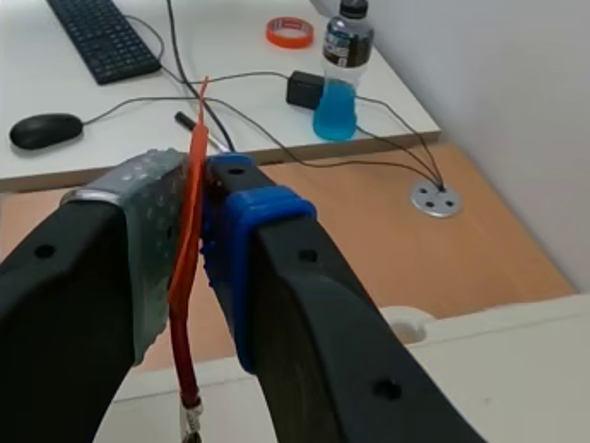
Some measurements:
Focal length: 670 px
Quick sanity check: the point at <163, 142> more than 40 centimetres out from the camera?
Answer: Yes.
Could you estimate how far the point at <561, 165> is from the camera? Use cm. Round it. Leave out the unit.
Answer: 85
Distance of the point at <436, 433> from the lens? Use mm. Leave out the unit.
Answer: 62
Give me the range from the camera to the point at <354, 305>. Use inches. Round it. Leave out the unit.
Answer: 3
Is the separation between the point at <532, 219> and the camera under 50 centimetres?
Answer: No.
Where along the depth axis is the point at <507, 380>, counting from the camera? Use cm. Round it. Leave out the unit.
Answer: 49
